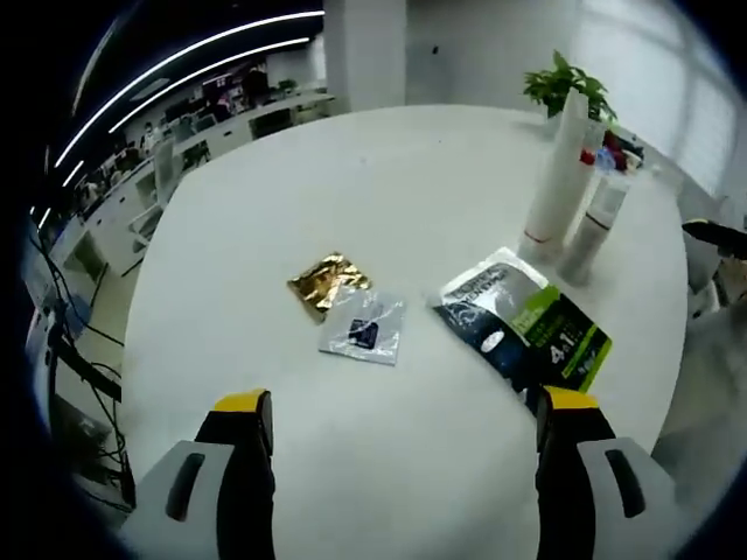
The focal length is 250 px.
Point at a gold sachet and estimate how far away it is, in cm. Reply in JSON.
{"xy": [328, 282], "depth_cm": 22.8}
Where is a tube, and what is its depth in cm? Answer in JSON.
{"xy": [558, 175], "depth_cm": 15.9}
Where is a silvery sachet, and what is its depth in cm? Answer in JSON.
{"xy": [364, 330], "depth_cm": 19.5}
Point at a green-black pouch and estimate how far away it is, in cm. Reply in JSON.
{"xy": [522, 330], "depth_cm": 18.6}
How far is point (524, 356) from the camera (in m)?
0.172
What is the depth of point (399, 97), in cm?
217.0
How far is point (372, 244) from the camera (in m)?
0.262
